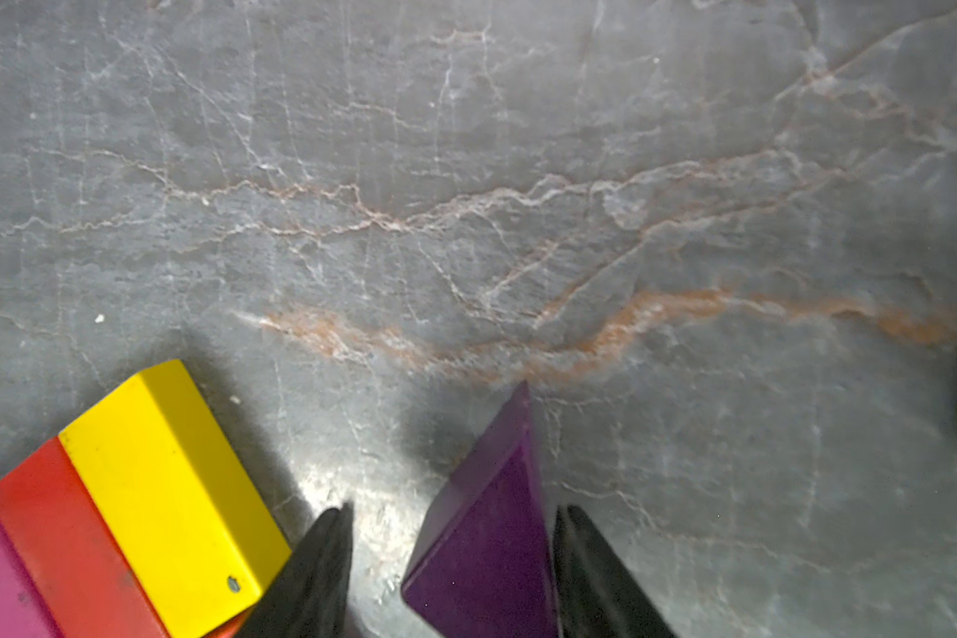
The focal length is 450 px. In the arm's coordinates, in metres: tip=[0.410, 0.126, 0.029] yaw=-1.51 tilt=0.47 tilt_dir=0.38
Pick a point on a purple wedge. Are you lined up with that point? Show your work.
Purple wedge: pixel (490, 567)
Going straight down, the gripper lands at: (454, 529)
Offset right in the image ~ 0.008 m
Offset up in the image ~ 0.000 m
Image right, in the arm's axes = (cos(yaw), sin(yaw)) = (cos(-1.51), sin(-1.51)) = (0.061, -0.998)
Image up, in the arm's axes = (-sin(yaw), cos(yaw)) = (0.998, 0.061)
Move = offset right * image right + offset up * image up = 0.008 * (0.061, -0.998) + 0.000 * (0.998, 0.061) = (0.000, -0.008) m
Target = tip + move = (0.410, 0.126) + (0.000, -0.008) = (0.410, 0.118) m
Distance to move = sqrt(0.000**2 + (-0.008)**2) = 0.008 m
Lined up (within 0.02 m)? 0.008 < 0.02, so yes
